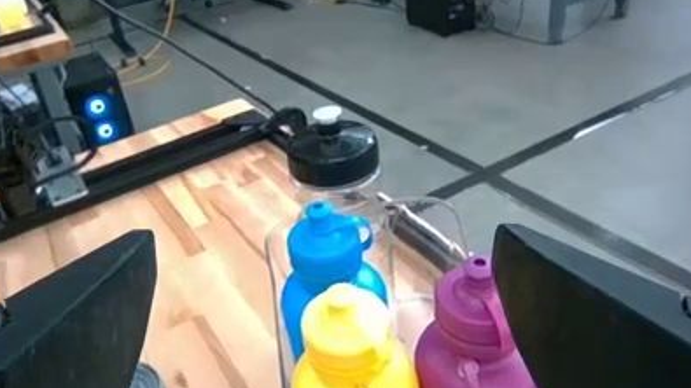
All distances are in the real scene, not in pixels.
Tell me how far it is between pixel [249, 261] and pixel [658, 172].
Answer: 212.0 centimetres
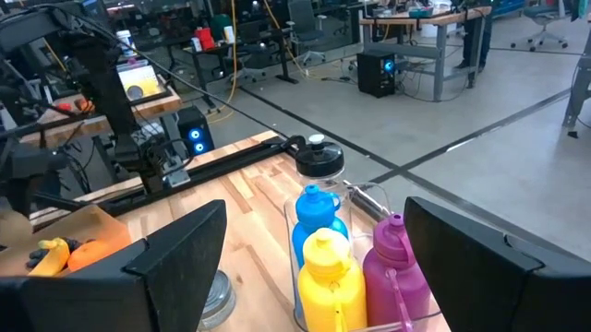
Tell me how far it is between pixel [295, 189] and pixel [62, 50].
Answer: 55.1 centimetres
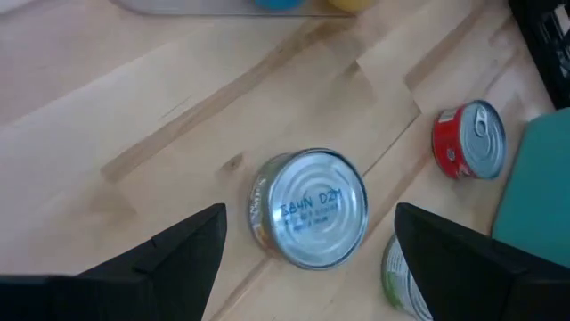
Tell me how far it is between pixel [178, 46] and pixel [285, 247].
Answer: 15.1 centimetres
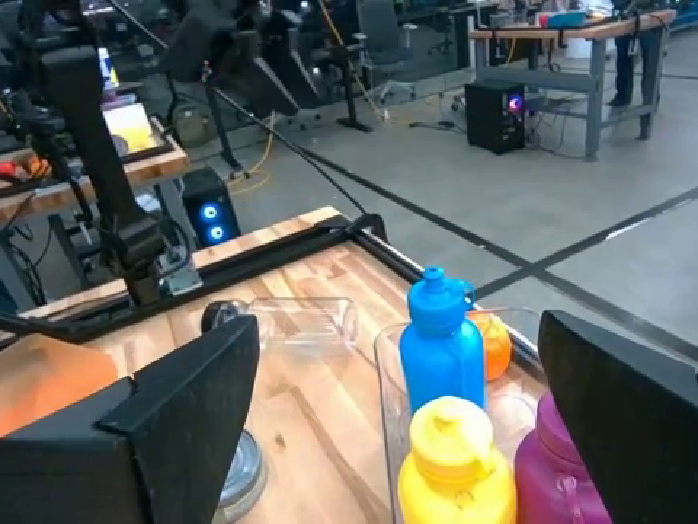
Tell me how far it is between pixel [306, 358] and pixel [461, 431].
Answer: 36.4 centimetres
